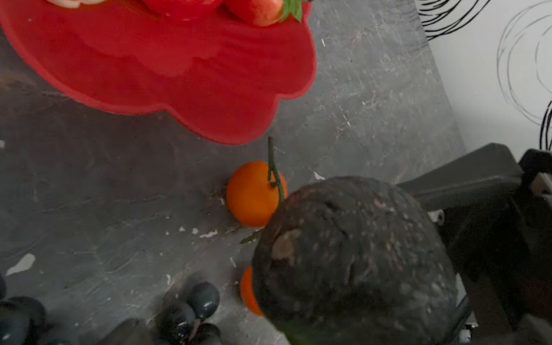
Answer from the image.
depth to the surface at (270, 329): 11.4 in
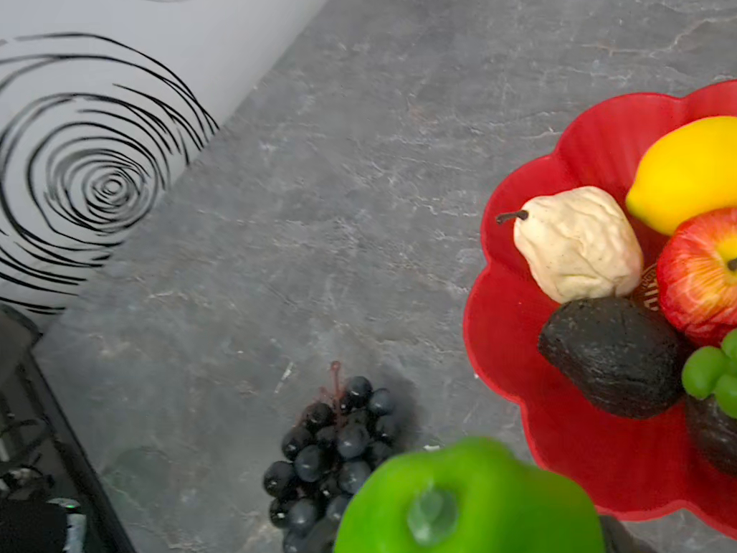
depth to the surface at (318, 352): 16.0 in
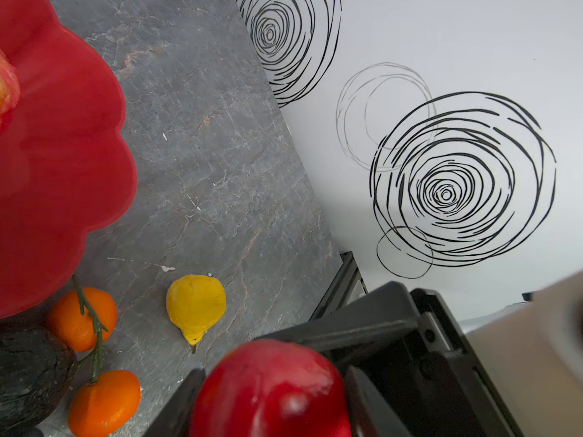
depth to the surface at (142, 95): 12.7 in
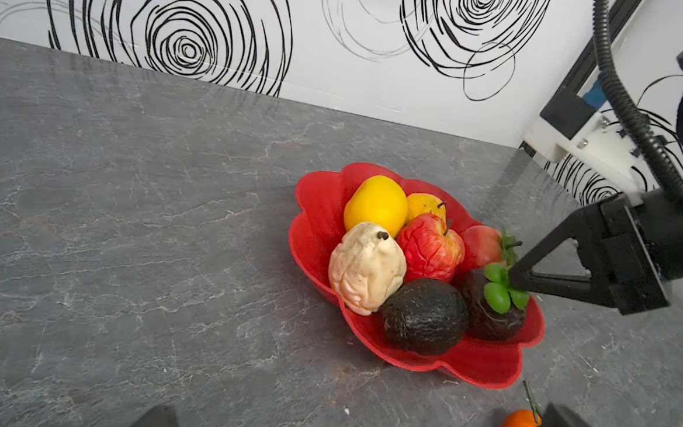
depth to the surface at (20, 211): 12.3 in
